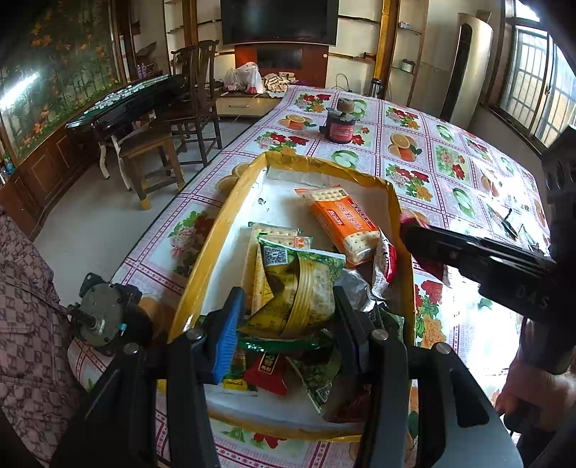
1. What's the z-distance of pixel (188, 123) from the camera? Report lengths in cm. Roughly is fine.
~133 cm
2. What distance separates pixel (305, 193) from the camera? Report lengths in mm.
~265 mm
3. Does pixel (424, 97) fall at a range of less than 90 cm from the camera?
no
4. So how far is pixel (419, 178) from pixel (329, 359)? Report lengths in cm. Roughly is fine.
~36 cm
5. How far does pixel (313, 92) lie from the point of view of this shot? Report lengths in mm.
~523 mm
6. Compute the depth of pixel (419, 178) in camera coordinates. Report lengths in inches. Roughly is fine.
~14 in
